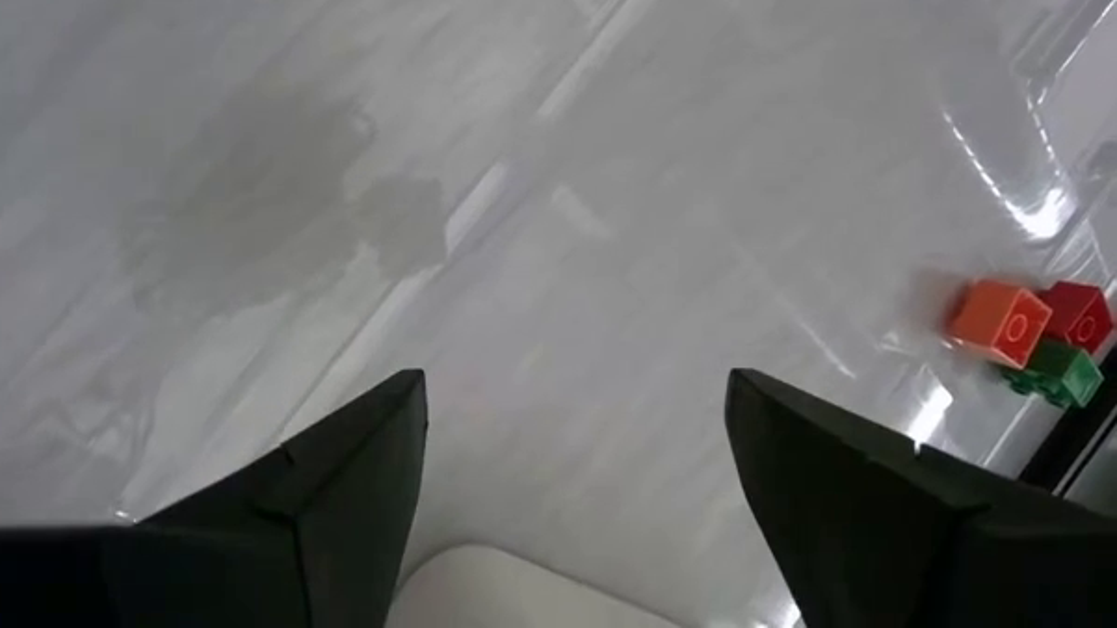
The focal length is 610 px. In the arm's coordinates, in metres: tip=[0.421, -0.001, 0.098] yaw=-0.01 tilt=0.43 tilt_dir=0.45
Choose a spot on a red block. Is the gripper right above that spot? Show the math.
Red block: at (1082, 320)
Spot straight below the gripper: (433, 303)
Offset right in the picture ≈ 0.326 m
Offset up in the picture ≈ -0.026 m
Picture right, in the arm's axes = (cos(yaw), sin(yaw)) = (cos(-0.01), sin(-0.01)) = (1.000, -0.010)
Picture up, in the arm's axes = (-sin(yaw), cos(yaw)) = (0.010, 1.000)
Move = offset right × picture right + offset up × picture up = 0.326 × (1.000, -0.010) + (-0.026) × (0.010, 1.000) = (0.326, -0.029) m
Goal = tip + move = (0.421, -0.001) + (0.326, -0.029) = (0.747, -0.030) m
Distance to move = √(0.326² + (-0.029)²) = 0.327 m
Lined up (within 0.02 m)? 0.327 ≥ 0.02, so no
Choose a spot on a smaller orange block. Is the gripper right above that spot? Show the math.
Smaller orange block: at (1002, 314)
Spot straight below the gripper: (433, 303)
Offset right in the picture ≈ 0.266 m
Offset up in the picture ≈ -0.019 m
Picture right, in the arm's axes = (cos(yaw), sin(yaw)) = (cos(-0.01), sin(-0.01)) = (1.000, -0.010)
Picture up, in the arm's axes = (-sin(yaw), cos(yaw)) = (0.010, 1.000)
Move = offset right × picture right + offset up × picture up = 0.266 × (1.000, -0.010) + (-0.019) × (0.010, 1.000) = (0.266, -0.022) m
Goal = tip + move = (0.421, -0.001) + (0.266, -0.022) = (0.687, -0.023) m
Distance to move = √(0.266² + (-0.022)²) = 0.267 m
Lined up (within 0.02 m)? 0.267 ≥ 0.02, so no
